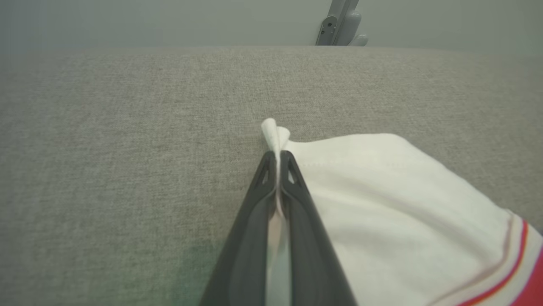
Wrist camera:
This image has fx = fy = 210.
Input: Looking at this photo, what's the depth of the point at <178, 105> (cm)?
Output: 12.4 cm from the camera.
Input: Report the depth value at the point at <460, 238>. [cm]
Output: Maybe 9.7 cm.
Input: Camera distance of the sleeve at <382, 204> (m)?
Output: Depth: 0.104 m.
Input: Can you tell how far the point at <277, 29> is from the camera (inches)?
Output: Close to 17.3 in.
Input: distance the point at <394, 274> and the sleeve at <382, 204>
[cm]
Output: Estimated: 3.1 cm.
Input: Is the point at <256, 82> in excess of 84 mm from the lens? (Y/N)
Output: Y
